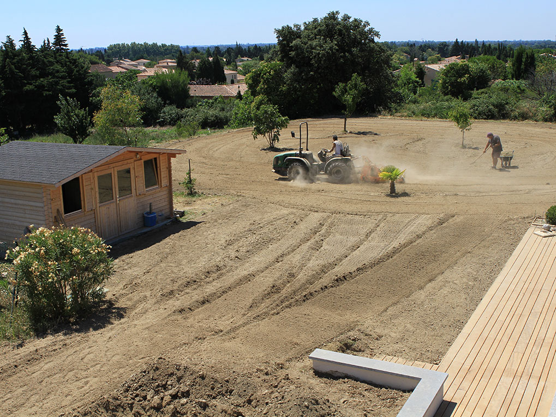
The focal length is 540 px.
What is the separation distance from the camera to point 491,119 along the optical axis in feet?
117

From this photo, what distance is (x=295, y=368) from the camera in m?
7.56

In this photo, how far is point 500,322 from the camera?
28.8 feet

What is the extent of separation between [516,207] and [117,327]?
1256 cm

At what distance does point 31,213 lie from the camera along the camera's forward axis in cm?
1293

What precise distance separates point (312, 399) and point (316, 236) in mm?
8043

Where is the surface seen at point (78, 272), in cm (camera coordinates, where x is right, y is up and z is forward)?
(-364, -116, 980)

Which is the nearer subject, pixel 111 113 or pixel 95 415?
pixel 95 415

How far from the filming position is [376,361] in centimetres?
705

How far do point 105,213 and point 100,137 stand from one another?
16097mm

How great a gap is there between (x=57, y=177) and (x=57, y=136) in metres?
26.6

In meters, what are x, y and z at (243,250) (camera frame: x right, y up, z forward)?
(-0.86, -1.04, 13.17)

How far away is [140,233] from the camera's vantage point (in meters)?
14.9

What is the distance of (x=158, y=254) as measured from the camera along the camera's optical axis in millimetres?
13125

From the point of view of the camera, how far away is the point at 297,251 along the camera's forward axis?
43.2ft

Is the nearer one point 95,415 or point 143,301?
point 95,415

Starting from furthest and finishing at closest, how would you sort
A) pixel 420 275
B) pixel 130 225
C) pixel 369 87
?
pixel 369 87, pixel 130 225, pixel 420 275

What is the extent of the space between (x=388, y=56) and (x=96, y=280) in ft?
115

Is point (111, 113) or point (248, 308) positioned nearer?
point (248, 308)

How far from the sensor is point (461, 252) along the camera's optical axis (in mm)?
12633

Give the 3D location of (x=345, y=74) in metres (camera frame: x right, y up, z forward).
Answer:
(5.07, 10.04, 40.16)

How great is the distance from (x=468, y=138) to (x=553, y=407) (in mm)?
25662

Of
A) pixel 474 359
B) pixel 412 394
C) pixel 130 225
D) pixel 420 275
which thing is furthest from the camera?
pixel 130 225
